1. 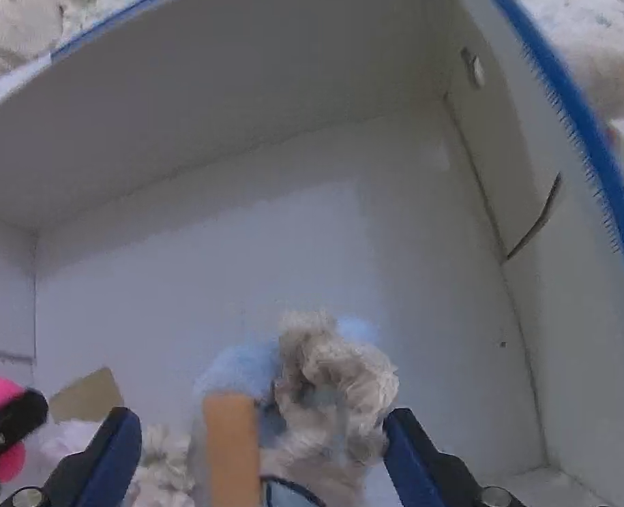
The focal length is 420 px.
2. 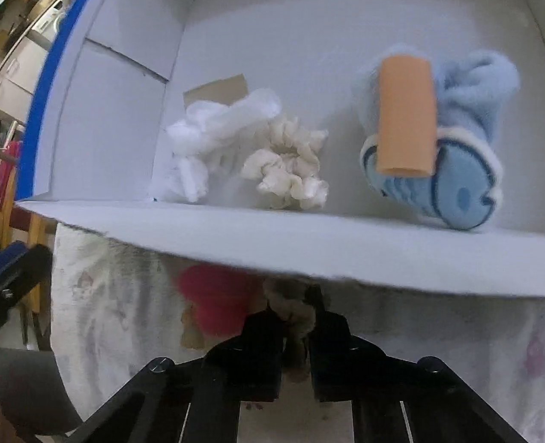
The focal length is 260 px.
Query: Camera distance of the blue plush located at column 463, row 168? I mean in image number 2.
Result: 73 millimetres.
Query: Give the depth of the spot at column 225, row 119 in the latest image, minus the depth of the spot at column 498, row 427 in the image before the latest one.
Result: -44 millimetres.
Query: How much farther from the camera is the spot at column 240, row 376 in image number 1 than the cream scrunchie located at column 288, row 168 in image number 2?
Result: 36 millimetres.
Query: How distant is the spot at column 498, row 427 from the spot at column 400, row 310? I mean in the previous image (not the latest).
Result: 77 millimetres.
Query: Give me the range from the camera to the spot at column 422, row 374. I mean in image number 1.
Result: 194 millimetres.
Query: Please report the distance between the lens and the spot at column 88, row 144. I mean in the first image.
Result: 221 millimetres.
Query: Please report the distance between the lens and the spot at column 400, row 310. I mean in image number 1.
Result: 207 millimetres.
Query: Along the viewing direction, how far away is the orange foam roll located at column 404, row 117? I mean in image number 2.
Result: 81 millimetres.
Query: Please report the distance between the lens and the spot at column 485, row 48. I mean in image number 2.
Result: 105 millimetres.
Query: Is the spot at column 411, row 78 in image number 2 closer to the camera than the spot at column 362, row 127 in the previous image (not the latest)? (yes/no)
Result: Yes.
